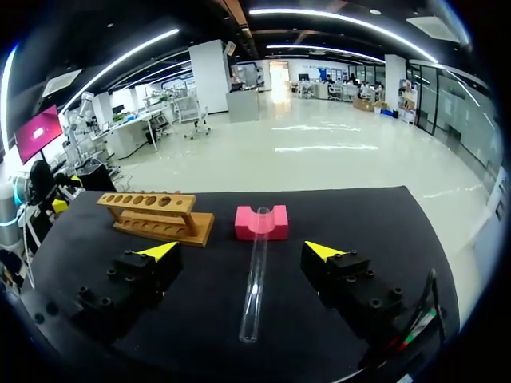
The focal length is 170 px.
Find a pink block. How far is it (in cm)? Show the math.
Pixel: (274, 225)
Edges: (235, 223), (287, 222)
Span in pixels = sqrt((287 - 235)^2 + (223 - 222)^2) = 52 px
True span: about 7.8 cm
Distance from the camera = focal length * true span / span in pixels = 170 * 7.8 / 52 = 25.5 cm
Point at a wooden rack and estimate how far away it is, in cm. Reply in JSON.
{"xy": [169, 225], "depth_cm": 28.7}
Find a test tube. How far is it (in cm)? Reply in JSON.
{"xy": [249, 329], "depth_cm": 14.7}
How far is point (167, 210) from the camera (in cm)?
21.6
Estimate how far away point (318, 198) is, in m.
0.322
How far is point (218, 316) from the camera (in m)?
0.163
